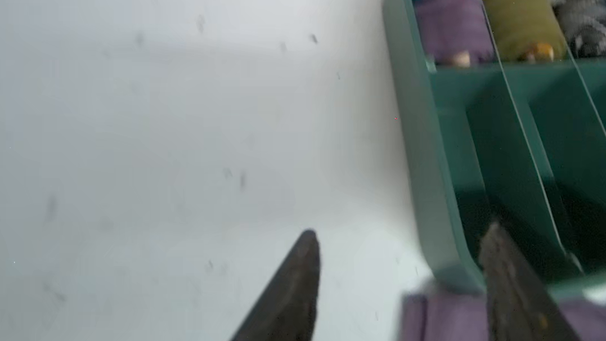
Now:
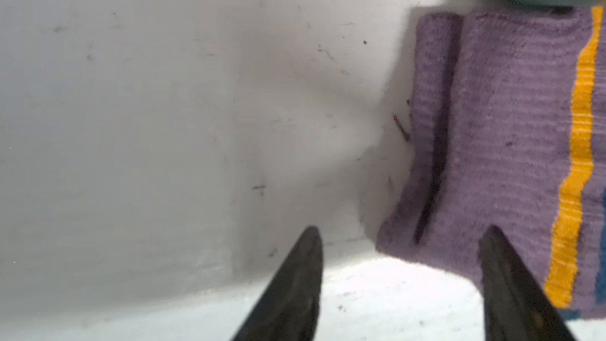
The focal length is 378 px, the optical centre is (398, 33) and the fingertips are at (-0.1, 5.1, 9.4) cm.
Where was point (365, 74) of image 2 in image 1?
[377, 336]
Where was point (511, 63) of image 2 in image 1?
[454, 326]
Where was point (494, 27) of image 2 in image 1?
[443, 303]
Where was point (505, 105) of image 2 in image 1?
out of view
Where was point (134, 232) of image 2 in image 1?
out of view
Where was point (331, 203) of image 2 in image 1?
out of view
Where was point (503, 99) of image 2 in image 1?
out of view
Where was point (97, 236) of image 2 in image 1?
out of view
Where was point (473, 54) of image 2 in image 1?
[434, 322]
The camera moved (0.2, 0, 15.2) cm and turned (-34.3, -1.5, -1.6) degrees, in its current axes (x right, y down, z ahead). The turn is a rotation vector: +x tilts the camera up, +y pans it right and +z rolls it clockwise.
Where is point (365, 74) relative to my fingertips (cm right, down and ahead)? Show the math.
In image 1: (377, 336)
Lens distortion: small
With the camera's turn undone = (377, 336) rotated by (34.3, 1.5, 1.6) degrees = (387, 62)
Disparity in x = 387 − 365 = 22 px
Pixels from centre = 387 − 398 = -11 px
Depth = (focal length × move right − pixels from centre × move ahead) / disparity = (378 × 0.2 − (-11) × 15.2) / 22 = (75.6 − (-167.2)) / 22 = 242.8 / 22 = 11.0 cm
Right of the camera = (x − centre x) × depth / focal length = (365 − 398) × 11.0 / 378 = -1.0 cm
Down from the camera = (y − centre y) × depth / focal length = (74 − 33) × 11.0 / 378 = 1.2 cm
From the fingertips = (right, down, depth) − fingertips = (-1.0, 1.2, 11.0) − (-0.1, 5.1, 9.4) = (-0.9, -3.9, 1.6) cm
Would the fingertips close on that exact spot? no
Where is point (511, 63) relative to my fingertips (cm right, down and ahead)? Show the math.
In image 1: (454, 326)
Lens distortion: small
With the camera's turn undone = (454, 326) rotated by (34.3, 1.5, 1.6) degrees = (448, 58)
Disparity in x = 448 − 511 = -63 px
Pixels from centre = 448 − 398 = 50 px
Depth = (focal length × move right − pixels from centre × move ahead) / disparity = (378 × 0.2 − 50 × 15.2) / (-63) = (75.6 − 760) / (-63) = -684.4 / (-63) = 10.9 cm
Right of the camera = (x − centre x) × depth / focal length = (511 − 398) × 10.9 / 378 = 3.3 cm
Down from the camera = (y − centre y) × depth / focal length = (63 − 33) × 10.9 / 378 = 0.9 cm
From the fingertips = (right, down, depth) − fingertips = (3.3, 0.9, 10.9) − (-0.1, 5.1, 9.4) = (3.4, -4.2, 1.5) cm
Would the fingertips close on that exact spot? no
